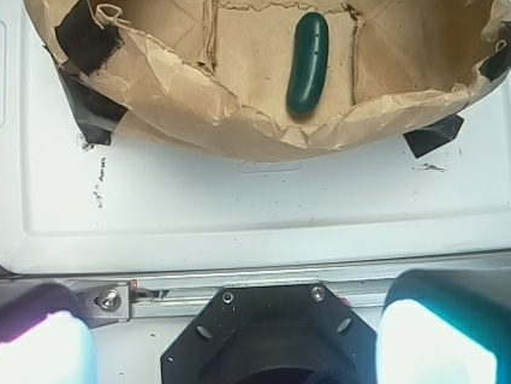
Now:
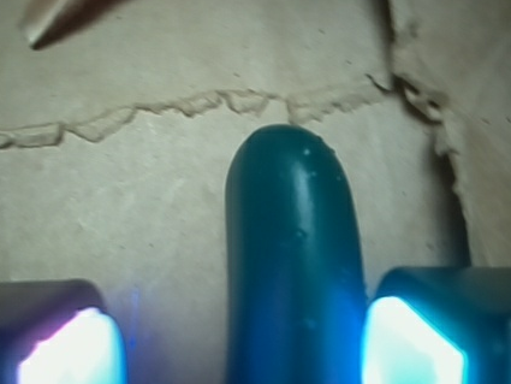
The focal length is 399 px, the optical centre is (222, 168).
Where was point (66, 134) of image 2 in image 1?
[250, 7]
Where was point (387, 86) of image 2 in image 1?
[346, 7]
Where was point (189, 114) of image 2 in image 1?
[285, 7]
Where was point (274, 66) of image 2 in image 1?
out of view
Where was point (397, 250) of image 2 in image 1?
[338, 54]
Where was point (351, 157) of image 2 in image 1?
[331, 27]
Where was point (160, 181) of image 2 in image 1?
[275, 25]
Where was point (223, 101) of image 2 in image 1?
[296, 5]
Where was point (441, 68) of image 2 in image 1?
[363, 4]
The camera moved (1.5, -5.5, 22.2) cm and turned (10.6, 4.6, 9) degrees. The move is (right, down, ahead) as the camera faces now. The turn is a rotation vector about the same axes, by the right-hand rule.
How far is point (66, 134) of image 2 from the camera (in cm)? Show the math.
Same point in image 1: (250, 7)
Lens distortion: small
With the camera's turn undone = (250, 7) rotated by (-10.6, -4.6, -9) degrees = (199, 88)
Disparity in x = 199 - 66 = 133 px
Pixels from centre = 199 - 222 = -23 px
Depth = (focal length * move right - pixels from centre * move ahead) / disparity = (399 * 1.5 - (-23) * 22.2) / 133 = (598.5 - (-510.6)) / 133 = 1109.1 / 133 = 8.3 cm
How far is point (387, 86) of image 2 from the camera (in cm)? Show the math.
Same point in image 1: (346, 7)
Lens distortion: small
With the camera's turn undone = (346, 7) rotated by (-10.6, -4.6, -9) degrees = (287, 76)
Disparity in x = 287 - 387 = -100 px
Pixels from centre = 287 - 222 = 65 px
Depth = (focal length * move right - pixels from centre * move ahead) / disparity = (399 * 1.5 - 65 * 22.2) / (-100) = (598.5 - 1443) / (-100) = -844.5 / (-100) = 8.4 cm
